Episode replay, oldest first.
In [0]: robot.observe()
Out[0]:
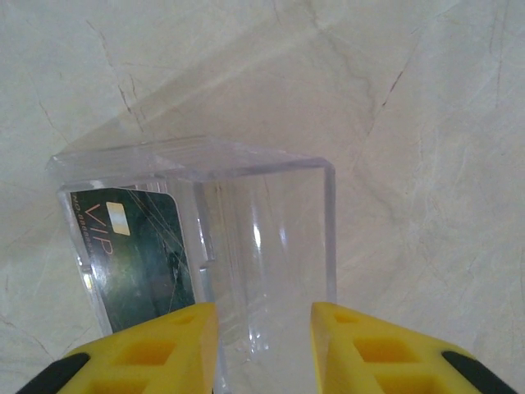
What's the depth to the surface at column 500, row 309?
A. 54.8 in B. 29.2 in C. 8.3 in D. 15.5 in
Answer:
C. 8.3 in
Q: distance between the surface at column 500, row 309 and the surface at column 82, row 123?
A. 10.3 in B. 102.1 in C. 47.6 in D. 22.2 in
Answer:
A. 10.3 in
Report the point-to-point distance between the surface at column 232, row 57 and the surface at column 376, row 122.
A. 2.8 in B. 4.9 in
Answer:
A. 2.8 in
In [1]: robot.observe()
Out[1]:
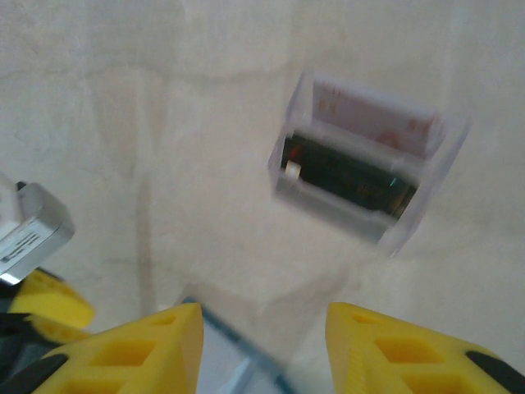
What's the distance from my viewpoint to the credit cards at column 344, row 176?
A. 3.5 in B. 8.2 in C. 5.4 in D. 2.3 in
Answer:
B. 8.2 in
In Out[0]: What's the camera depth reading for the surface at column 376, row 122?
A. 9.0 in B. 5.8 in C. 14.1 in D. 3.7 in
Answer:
B. 5.8 in
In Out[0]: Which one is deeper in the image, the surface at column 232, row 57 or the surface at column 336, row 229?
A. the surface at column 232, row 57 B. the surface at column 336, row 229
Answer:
B. the surface at column 336, row 229
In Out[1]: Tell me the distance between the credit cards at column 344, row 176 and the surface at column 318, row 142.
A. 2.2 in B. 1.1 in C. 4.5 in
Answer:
B. 1.1 in
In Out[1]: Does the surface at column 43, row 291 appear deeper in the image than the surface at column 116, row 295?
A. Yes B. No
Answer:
B. No
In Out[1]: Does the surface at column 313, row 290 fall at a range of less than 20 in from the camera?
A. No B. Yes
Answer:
B. Yes
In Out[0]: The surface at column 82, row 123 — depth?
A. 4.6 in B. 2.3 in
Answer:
A. 4.6 in
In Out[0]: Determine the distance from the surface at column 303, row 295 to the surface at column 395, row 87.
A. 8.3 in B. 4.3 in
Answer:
B. 4.3 in
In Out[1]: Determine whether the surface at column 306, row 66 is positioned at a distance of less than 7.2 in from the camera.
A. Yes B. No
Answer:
B. No
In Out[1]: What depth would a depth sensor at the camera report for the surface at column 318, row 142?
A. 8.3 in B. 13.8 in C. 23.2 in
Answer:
A. 8.3 in
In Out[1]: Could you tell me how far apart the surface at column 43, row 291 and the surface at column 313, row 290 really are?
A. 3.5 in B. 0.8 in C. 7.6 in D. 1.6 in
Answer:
C. 7.6 in
